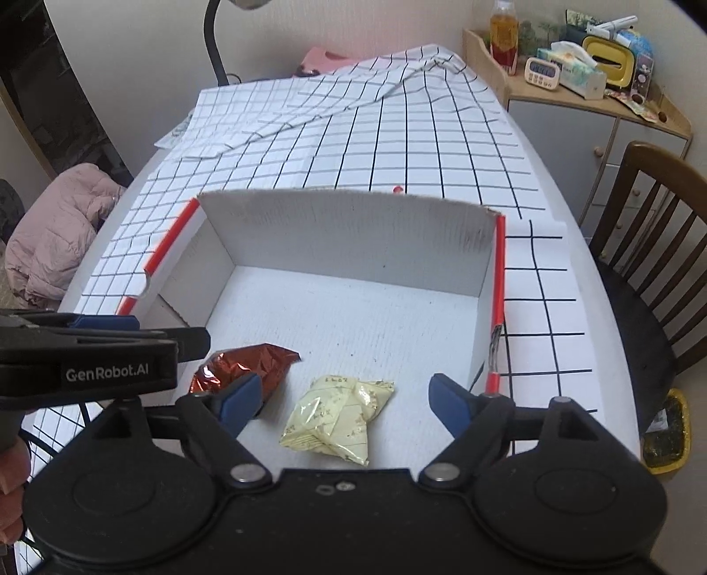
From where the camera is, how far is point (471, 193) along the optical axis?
1.258ft

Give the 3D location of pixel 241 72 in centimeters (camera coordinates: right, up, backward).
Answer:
(-31.4, 67.9, -77.3)

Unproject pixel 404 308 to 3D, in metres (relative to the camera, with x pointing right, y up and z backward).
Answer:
(0.054, -0.007, -0.309)

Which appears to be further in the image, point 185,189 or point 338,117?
point 338,117

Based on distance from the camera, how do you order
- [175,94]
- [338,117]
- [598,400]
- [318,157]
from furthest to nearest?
[175,94]
[338,117]
[318,157]
[598,400]

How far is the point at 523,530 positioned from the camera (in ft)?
0.12

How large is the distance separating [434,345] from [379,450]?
0.337 ft

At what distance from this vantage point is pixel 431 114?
0.51 metres

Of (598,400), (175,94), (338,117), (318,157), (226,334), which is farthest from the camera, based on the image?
(175,94)

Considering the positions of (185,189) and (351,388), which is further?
(185,189)

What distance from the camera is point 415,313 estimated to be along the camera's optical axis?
30.4cm

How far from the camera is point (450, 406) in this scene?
4.54 inches

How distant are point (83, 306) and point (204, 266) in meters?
0.28

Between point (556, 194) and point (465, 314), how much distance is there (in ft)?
0.79

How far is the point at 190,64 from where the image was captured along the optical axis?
72.2 cm

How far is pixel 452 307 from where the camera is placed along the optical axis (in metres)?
0.30

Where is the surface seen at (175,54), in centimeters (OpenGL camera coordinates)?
(-52.0, 74.4, -68.4)

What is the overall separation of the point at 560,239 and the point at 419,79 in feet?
1.51

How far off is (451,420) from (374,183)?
0.37 metres

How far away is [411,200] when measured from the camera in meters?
0.24

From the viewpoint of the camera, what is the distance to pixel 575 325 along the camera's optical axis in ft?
0.87

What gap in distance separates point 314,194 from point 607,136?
0.73 m

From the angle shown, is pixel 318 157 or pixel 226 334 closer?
pixel 226 334
